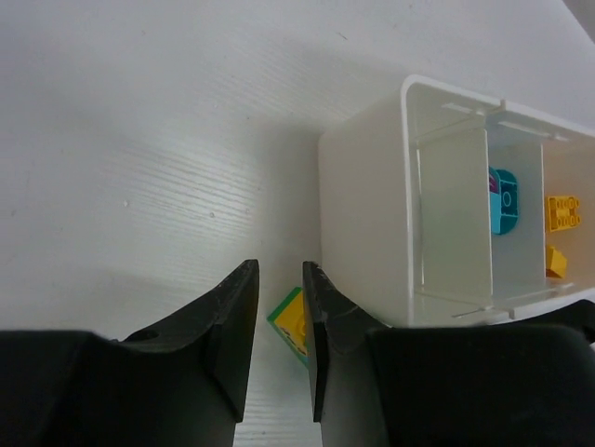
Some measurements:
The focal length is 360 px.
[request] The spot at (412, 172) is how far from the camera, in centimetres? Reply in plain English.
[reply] 31.8 cm.
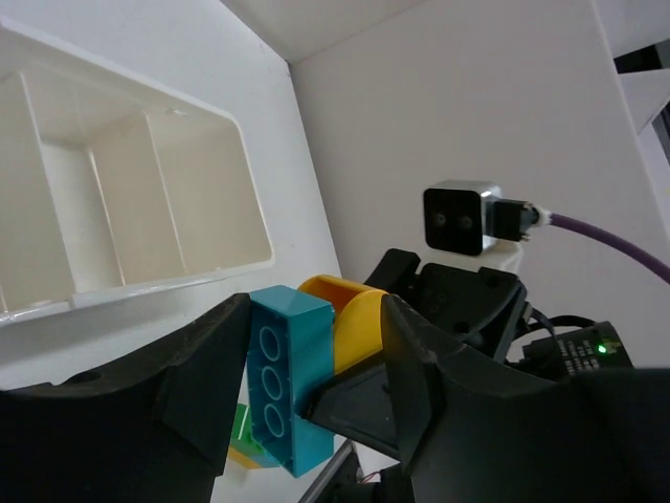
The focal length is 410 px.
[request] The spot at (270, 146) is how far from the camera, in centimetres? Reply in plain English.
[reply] 64.7 cm.
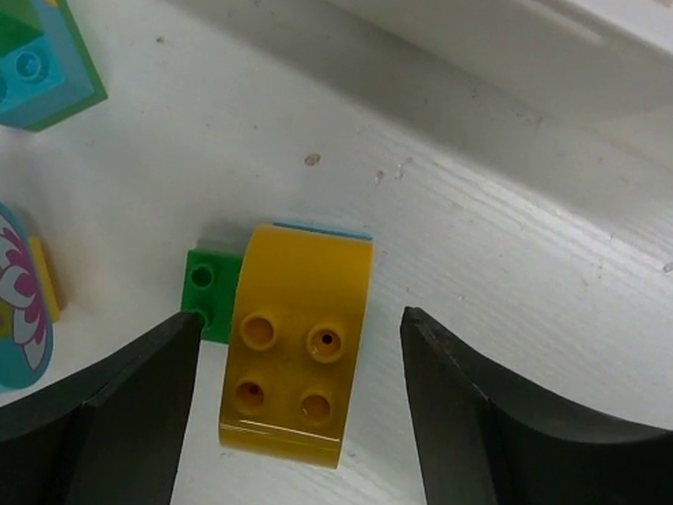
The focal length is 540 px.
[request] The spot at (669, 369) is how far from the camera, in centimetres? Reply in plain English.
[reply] 19.5 cm.
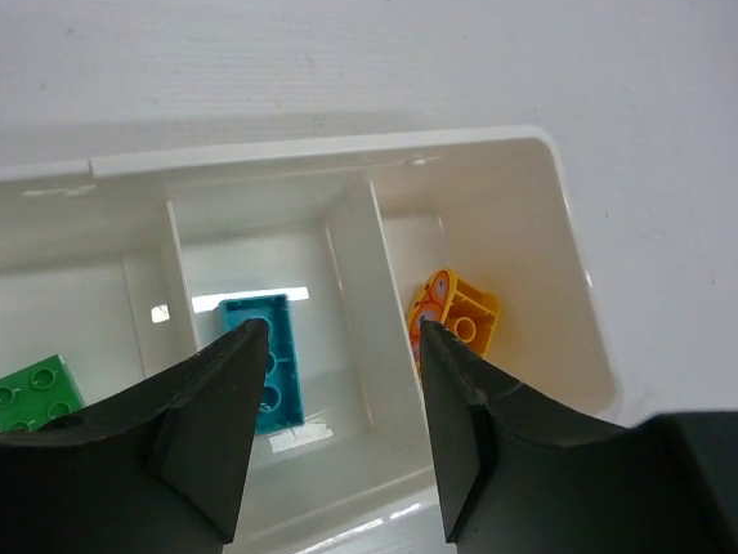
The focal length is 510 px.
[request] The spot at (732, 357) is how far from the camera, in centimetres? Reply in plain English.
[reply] 41.3 cm.
